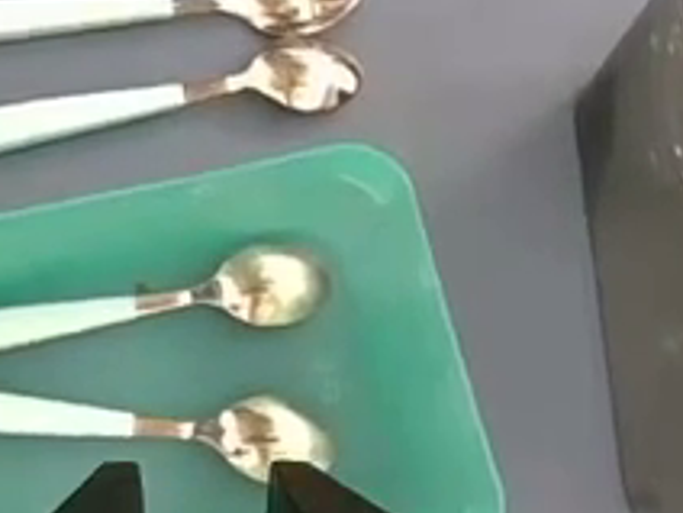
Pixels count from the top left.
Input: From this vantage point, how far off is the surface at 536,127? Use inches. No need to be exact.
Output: Depth: 16 inches.
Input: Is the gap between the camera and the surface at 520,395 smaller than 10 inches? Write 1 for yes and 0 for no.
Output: 0
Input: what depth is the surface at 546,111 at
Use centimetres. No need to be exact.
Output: Roughly 42 centimetres from the viewpoint.
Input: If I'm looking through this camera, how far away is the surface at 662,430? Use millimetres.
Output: Close to 358 millimetres.
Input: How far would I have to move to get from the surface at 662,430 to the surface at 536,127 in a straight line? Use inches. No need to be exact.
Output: My estimate is 5 inches.
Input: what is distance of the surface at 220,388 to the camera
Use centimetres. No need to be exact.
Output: Around 35 centimetres.
